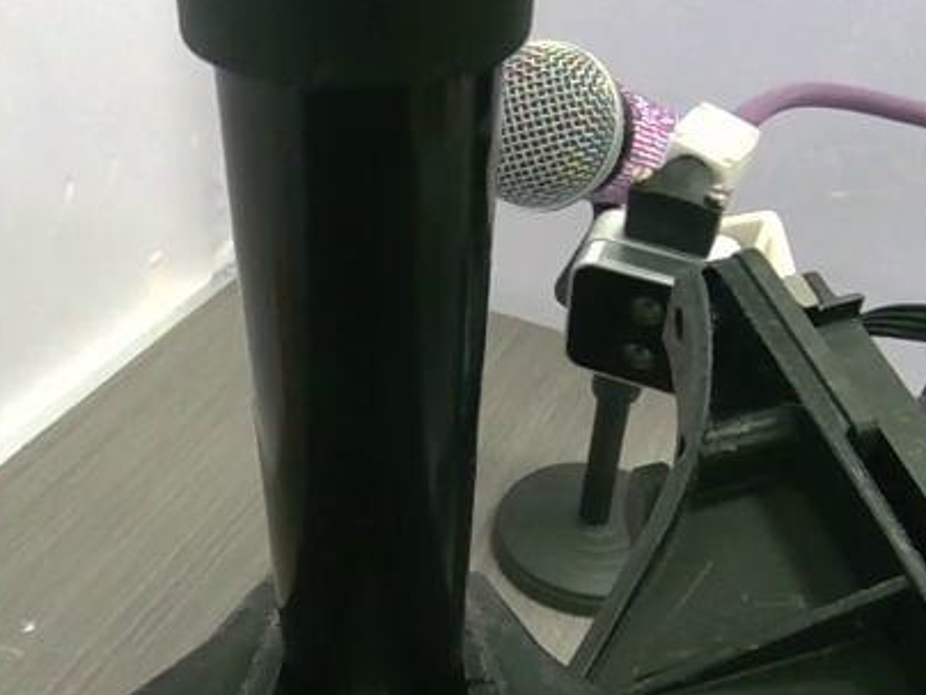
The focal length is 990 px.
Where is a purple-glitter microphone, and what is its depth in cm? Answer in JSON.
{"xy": [583, 134], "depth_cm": 29.9}
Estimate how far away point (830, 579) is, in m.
0.170
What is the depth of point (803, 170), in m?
0.594
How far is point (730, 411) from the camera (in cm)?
18.8
